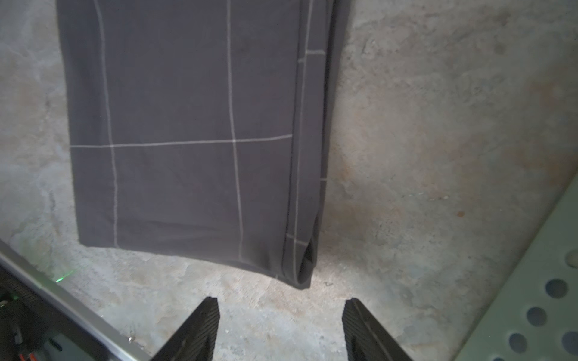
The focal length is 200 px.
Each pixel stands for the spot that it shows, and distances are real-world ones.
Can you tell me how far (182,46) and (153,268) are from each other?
15.3cm

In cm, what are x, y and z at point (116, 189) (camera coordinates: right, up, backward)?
(-12.5, -0.2, -15.3)

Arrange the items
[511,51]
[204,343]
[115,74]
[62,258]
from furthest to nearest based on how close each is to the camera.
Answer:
[62,258], [115,74], [511,51], [204,343]

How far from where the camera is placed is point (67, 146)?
164 mm

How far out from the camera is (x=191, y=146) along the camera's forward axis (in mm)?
129

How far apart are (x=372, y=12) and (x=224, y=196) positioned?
134 mm

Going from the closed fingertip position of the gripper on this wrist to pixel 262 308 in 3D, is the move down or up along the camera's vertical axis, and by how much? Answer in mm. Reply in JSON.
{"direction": "down", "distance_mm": 32}

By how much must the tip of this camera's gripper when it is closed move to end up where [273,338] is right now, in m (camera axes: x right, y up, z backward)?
(-0.007, -0.054, -0.054)

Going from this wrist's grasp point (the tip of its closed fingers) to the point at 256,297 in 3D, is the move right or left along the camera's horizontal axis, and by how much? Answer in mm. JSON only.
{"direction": "left", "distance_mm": 20}

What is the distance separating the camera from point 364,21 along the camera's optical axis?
0.377ft

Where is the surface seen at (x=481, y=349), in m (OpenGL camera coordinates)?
(0.114, -0.086, -0.115)

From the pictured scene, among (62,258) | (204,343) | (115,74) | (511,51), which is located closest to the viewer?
(204,343)

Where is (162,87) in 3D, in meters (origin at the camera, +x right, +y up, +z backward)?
(-0.077, 0.060, -0.129)

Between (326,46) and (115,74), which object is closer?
(326,46)

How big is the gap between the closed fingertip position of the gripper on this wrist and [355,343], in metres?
0.033

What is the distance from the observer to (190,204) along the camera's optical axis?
5.47 inches

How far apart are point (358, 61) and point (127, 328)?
0.264 meters

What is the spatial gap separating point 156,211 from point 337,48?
6.12 inches

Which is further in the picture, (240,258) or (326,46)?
(240,258)

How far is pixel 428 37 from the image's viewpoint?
11.1 centimetres

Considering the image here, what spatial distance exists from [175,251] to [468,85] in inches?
8.15

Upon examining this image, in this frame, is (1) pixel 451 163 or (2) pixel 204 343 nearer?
(2) pixel 204 343

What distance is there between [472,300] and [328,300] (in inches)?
3.32

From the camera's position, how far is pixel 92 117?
0.489 ft

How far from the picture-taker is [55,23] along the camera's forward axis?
151 mm

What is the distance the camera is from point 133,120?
0.449ft

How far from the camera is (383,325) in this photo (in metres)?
0.132
